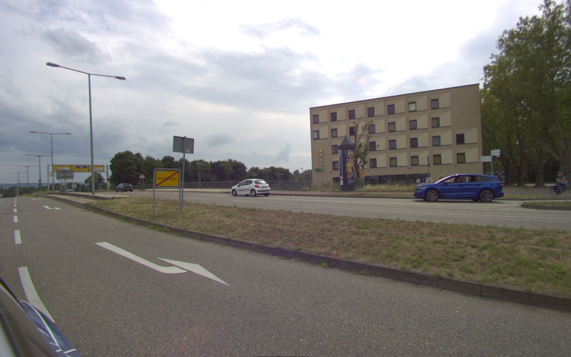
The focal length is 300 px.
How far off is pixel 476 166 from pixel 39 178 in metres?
97.1

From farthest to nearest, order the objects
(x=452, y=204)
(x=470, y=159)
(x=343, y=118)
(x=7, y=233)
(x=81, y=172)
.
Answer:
(x=81, y=172)
(x=343, y=118)
(x=470, y=159)
(x=452, y=204)
(x=7, y=233)

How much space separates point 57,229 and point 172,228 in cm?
434

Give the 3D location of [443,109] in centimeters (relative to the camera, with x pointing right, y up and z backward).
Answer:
(2439, 984, -4455)

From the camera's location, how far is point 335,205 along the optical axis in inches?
605

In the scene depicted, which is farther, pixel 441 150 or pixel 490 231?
pixel 441 150

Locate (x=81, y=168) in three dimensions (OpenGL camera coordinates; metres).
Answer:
(-49.96, 2.16, -74.46)

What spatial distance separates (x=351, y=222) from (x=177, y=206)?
880 cm

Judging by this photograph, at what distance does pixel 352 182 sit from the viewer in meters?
28.7

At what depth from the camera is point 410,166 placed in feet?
152

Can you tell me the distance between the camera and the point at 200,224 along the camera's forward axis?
8919mm

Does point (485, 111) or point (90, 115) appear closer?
point (90, 115)

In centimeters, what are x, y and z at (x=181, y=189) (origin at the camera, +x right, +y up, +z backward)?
(-391, -47, -1161)

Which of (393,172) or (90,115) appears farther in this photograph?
(393,172)

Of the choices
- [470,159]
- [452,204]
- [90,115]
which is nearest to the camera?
[452,204]

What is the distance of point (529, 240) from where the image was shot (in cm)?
518

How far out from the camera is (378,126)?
159 feet

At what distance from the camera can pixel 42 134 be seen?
50.5 m

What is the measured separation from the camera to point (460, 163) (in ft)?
143

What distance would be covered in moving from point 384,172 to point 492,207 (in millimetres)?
35864

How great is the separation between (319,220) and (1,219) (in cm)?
1450

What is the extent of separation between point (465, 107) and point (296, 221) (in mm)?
45501

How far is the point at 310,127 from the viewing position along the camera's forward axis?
173 feet
